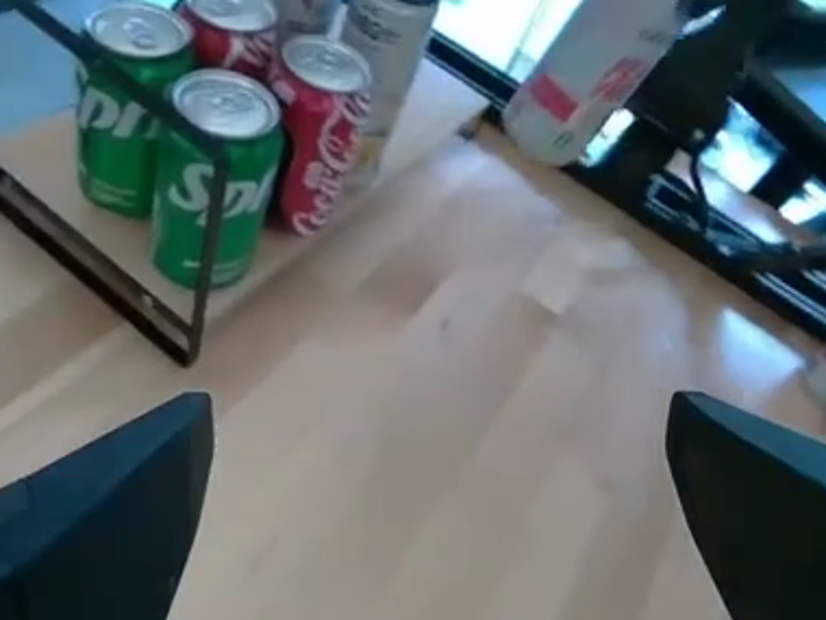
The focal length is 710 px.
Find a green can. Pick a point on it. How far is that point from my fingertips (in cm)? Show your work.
Where the fingertips would meet: at (432, 422), depth ≈ 11.0 cm
Green can: at (135, 29), depth ≈ 38.2 cm
Ahead = object depth - fingertip depth = 38.2 - 11.0 = 27.2 cm
Right of the fingertips ≈ -13.6 cm
Down from the fingertips ≈ -16.6 cm
Total distance = sqrt(ahead^2 + right^2 + down^2) = sqrt(27.2^2 + (-13.6)^2 + (-16.6)^2) = 34.6 cm
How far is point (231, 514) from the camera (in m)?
0.40
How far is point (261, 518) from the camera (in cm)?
40.6
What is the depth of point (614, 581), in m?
0.45
